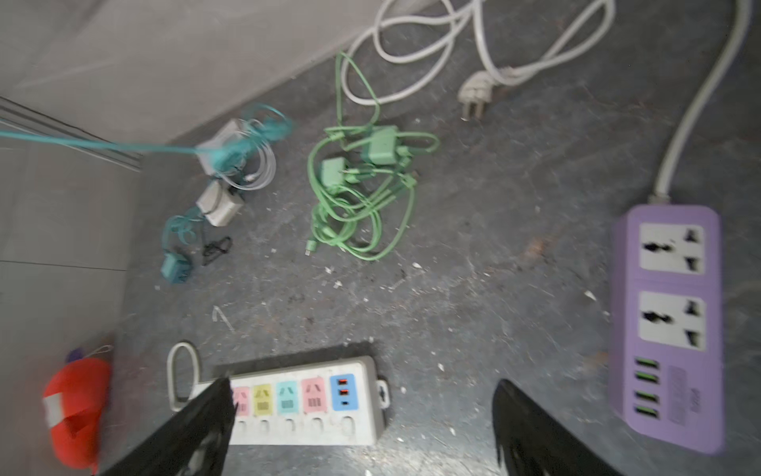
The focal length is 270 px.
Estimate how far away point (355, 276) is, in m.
0.350
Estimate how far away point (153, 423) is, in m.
0.490
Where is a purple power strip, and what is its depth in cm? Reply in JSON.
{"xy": [664, 377], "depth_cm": 18.9}
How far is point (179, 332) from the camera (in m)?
0.502
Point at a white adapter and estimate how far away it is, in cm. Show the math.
Pixel: (218, 204)
Edges: (206, 219), (228, 191)
Apparent size = sqrt((228 - 206)^2 + (219 - 191)^2) = 36 px
Actual size ≈ 6.3 cm
Distance from the camera = focal length * actual size / apparent size = 270 * 6.3 / 36 = 47.2 cm
